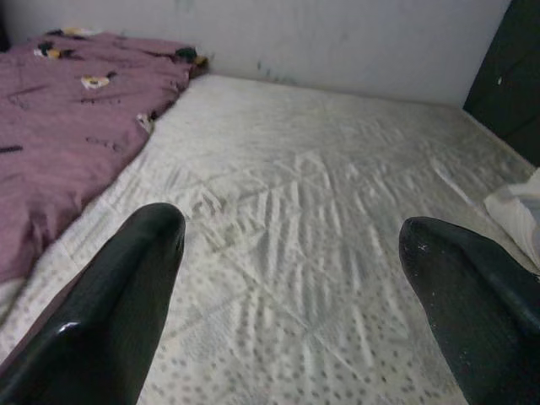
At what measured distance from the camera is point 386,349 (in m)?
0.449

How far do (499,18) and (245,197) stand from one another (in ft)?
3.918

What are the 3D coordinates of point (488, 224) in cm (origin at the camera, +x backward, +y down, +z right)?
(-73.4, 4.9, 47.3)

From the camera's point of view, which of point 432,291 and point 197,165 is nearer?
point 432,291

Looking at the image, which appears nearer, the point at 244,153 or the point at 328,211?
the point at 328,211

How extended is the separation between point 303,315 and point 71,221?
40.7cm

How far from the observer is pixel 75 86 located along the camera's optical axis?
98.8 cm

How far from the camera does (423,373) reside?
42.8cm

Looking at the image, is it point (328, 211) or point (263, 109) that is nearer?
point (328, 211)

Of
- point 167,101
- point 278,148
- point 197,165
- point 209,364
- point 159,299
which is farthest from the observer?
point 167,101

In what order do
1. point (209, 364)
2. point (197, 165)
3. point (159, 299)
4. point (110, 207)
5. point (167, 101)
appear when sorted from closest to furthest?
point (159, 299)
point (209, 364)
point (110, 207)
point (197, 165)
point (167, 101)

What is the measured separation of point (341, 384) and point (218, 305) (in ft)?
0.611

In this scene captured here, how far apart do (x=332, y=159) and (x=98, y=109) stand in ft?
2.028

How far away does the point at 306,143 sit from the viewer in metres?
0.937

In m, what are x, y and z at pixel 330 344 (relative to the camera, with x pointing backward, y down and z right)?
(-0.445, 0.187, 0.078)

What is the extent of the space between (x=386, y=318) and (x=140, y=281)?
48.8cm

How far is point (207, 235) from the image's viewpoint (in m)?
0.586

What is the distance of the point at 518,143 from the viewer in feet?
3.504

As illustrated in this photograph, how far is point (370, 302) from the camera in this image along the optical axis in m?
0.511

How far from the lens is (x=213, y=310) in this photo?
467mm

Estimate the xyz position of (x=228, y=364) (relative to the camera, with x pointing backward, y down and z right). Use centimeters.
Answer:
(-40.7, 19.5, -5.1)

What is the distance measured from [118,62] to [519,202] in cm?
122.8

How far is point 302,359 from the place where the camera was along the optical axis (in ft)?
1.392
